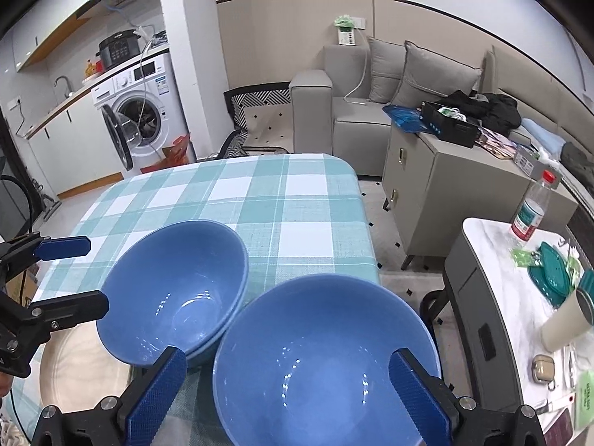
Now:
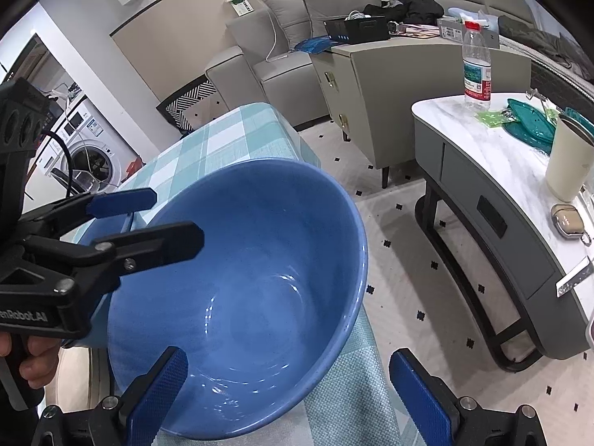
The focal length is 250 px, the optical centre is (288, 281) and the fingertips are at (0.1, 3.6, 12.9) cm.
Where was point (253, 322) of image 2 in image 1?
[315, 396]
